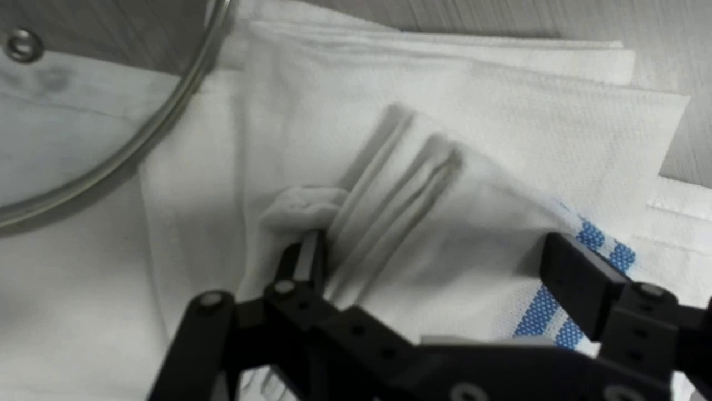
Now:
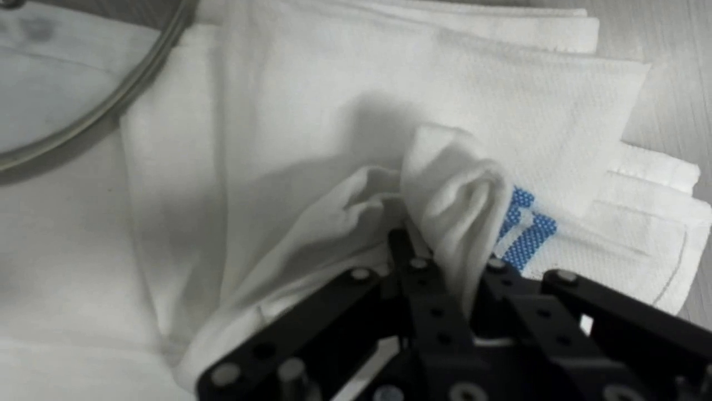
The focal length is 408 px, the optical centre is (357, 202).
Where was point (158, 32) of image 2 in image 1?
[178, 78]
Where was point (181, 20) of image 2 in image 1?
[202, 65]
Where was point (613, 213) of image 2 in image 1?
[650, 249]
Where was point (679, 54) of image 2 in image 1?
out of view
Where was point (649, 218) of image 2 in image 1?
[687, 253]
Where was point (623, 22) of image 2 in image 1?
[658, 54]
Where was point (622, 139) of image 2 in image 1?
[659, 173]
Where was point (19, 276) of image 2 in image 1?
[32, 330]
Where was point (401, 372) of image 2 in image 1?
on the gripper
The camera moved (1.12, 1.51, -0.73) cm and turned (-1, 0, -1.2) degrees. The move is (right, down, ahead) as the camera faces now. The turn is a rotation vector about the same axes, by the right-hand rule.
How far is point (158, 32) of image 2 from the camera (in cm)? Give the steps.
In image 1: (178, 78)
Lens distortion: small
Without the rotation = (178, 78) rotated by (1, 0, 1.2) degrees = (180, 66)
Disparity in y = 66 - 32 = 34 px
Pixels from centre = 66 - 202 = -136 px
Depth = (focal length * move down - pixels from centre * move ahead) / disparity = (408 * 1.51 - (-136) * (-0.73)) / 34 = (616.08 - 99.28) / 34 = 516.8 / 34 = 15.2 cm
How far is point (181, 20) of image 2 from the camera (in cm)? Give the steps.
In image 1: (202, 65)
Lens distortion: small
Without the rotation = (202, 65) rotated by (1, 0, 1.2) degrees = (204, 54)
Disparity in y = 54 - 20 = 34 px
Pixels from centre = 54 - 202 = -148 px
Depth = (focal length * move down - pixels from centre * move ahead) / disparity = (408 * 1.51 - (-148) * (-0.73)) / 34 = (616.08 - 108.04) / 34 = 508.04 / 34 = 14.9 cm
